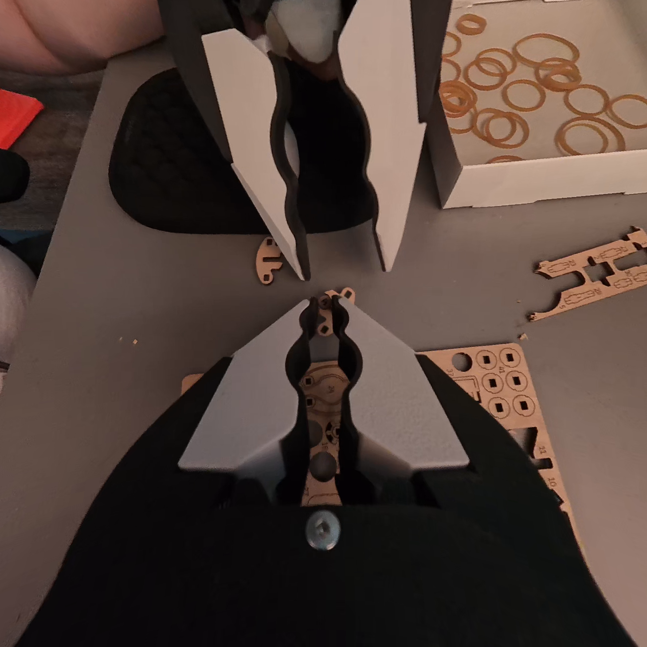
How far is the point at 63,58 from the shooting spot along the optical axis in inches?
9.52

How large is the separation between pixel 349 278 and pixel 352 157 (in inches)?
2.84

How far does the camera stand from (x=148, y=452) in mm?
68

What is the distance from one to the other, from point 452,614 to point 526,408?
0.131 m

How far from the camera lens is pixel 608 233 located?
0.556 feet

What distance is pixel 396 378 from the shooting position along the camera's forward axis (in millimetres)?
86

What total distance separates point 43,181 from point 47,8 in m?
1.300

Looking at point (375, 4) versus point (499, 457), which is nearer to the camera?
point (499, 457)

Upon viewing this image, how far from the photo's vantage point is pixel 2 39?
0.745ft

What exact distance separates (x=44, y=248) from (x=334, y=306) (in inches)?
16.19

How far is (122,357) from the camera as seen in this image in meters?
0.166

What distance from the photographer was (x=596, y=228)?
171 mm

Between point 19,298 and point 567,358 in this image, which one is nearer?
point 567,358

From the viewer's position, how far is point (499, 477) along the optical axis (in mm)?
61

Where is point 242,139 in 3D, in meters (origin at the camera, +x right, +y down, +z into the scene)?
(-0.033, -0.076, 0.122)

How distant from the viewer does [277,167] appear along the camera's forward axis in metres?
0.126

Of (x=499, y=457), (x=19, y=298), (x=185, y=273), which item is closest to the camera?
(x=499, y=457)

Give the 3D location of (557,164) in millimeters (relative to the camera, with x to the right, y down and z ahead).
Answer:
(121, -82, 150)

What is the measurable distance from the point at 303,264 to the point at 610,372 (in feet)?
0.548

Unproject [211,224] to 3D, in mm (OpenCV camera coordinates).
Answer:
(-68, -60, 178)

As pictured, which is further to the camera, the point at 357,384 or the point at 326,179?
the point at 326,179

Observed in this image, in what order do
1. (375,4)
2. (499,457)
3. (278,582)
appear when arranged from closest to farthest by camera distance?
1. (278,582)
2. (499,457)
3. (375,4)

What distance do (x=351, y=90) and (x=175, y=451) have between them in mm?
130
